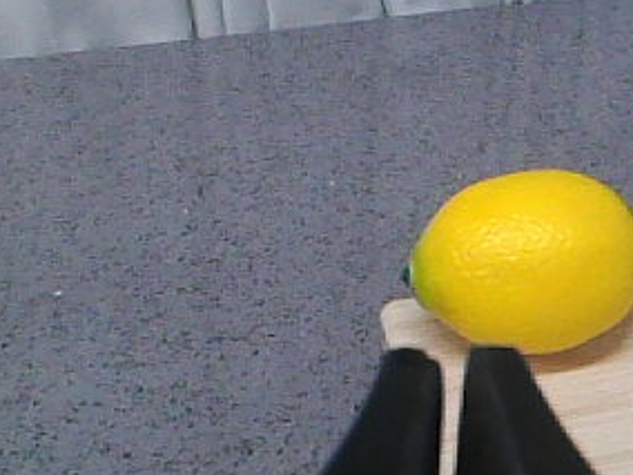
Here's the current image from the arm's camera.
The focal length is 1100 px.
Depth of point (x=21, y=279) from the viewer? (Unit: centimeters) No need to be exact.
51 cm.
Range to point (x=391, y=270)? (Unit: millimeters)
494 mm.
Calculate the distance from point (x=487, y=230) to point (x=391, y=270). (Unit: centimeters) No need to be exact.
12 cm.
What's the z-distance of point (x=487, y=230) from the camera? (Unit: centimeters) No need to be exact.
38 cm.
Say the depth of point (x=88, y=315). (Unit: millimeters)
487 mm.
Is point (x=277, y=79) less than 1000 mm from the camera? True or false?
True.
